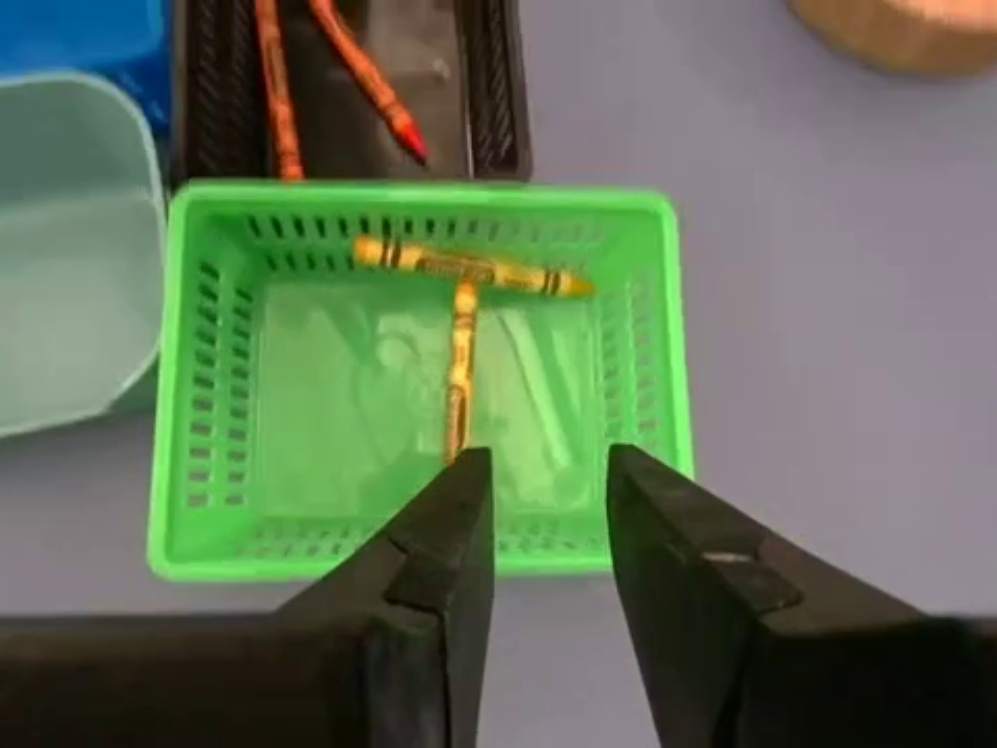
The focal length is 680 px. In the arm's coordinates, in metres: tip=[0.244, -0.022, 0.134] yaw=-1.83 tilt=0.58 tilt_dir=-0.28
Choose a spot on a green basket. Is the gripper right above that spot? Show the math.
Green basket: pixel (416, 395)
Where the gripper would land: (509, 507)
Gap right in the picture ≈ -0.035 m
Gap up in the picture ≈ 0.041 m
Picture right, in the arm's axes = (cos(yaw), sin(yaw)) = (cos(-1.83), sin(-1.83)) = (-0.256, -0.967)
Picture up, in the arm's axes = (-sin(yaw), cos(yaw)) = (0.967, -0.256)
Move = gap right × picture right + gap up × picture up = -0.035 × (-0.256, -0.967) + 0.041 × (0.967, -0.256) = (0.049, 0.023) m
New position = tip + move = (0.244, -0.022) + (0.049, 0.023) = (0.293, 0.001) m
Length of the move = √(0.049² + 0.023²) = 0.054 m
Lined up (within 0.02 m)? 0.054 ≥ 0.02, so no
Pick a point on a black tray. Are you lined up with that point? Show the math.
Black tray: pixel (343, 75)
Where the gripper would land: (509, 507)
Gap right in the picture ≈ -0.067 m
Gap up in the picture ≈ 0.171 m
Picture right, in the arm's axes = (cos(yaw), sin(yaw)) = (cos(-1.83), sin(-1.83)) = (-0.256, -0.967)
Picture up, in the arm's axes = (-sin(yaw), cos(yaw)) = (0.967, -0.256)
Move = gap right × picture right + gap up × picture up = -0.067 × (-0.256, -0.967) + 0.171 × (0.967, -0.256) = (0.183, 0.021) m
New position = tip + move = (0.244, -0.022) + (0.183, 0.021) = (0.427, -0.001) m
Length of the move = √(0.183² + 0.021²) = 0.184 m
Lined up (within 0.02 m)? 0.184 ≥ 0.02, so no
